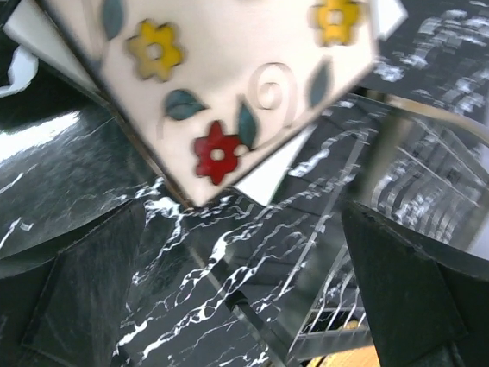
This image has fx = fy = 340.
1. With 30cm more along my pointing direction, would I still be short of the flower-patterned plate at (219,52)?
no
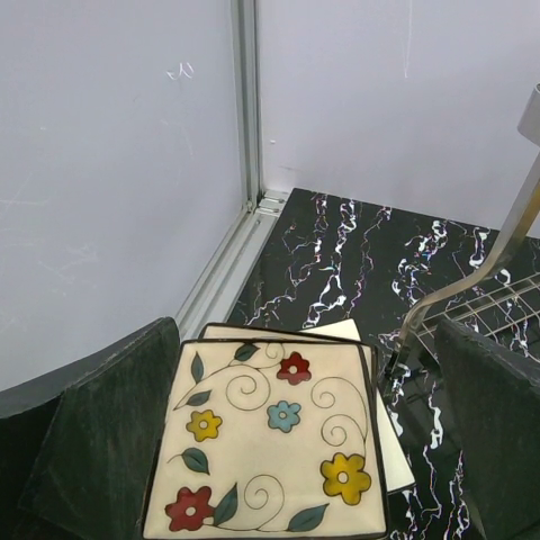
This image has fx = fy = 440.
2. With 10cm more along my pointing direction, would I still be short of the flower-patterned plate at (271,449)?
no
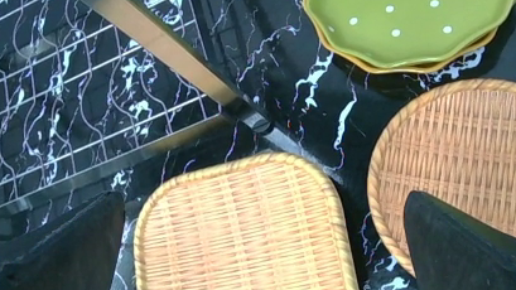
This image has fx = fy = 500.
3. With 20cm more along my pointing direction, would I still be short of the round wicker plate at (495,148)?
no
